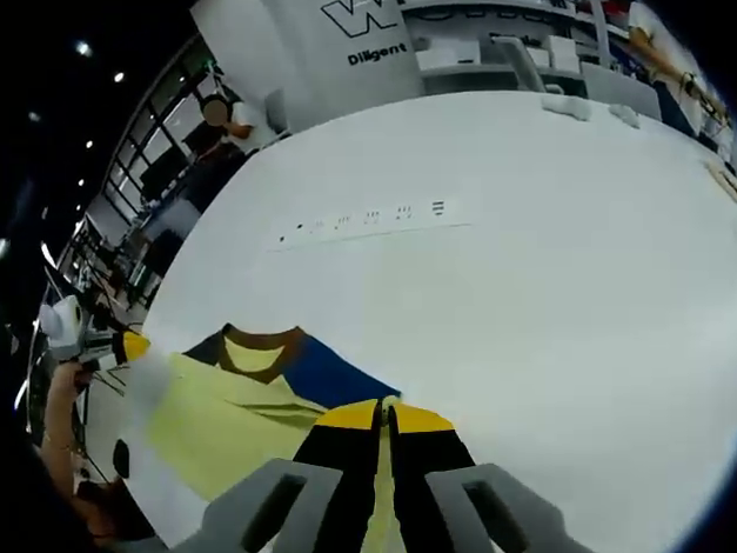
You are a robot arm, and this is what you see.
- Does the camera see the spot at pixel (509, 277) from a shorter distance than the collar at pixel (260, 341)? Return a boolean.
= true
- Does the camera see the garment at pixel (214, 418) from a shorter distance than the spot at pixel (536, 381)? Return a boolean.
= false
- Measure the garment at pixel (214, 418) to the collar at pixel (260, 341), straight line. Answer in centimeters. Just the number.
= 11.1
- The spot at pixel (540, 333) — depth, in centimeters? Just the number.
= 15.9
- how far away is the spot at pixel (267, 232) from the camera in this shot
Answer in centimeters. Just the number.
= 39.1
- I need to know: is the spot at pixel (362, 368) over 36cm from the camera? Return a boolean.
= false
